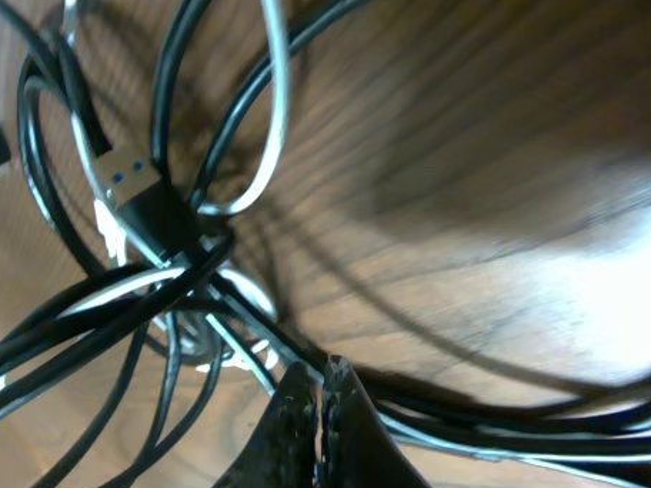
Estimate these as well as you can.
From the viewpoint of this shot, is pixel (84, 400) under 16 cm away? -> nope
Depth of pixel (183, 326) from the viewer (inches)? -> approx. 6.7 in
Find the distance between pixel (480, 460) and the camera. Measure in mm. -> approx. 137 mm
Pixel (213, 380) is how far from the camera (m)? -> approx. 0.185 m
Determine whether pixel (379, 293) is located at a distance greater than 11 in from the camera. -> nope
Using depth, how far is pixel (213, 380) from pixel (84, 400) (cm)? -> approx. 26.6 cm
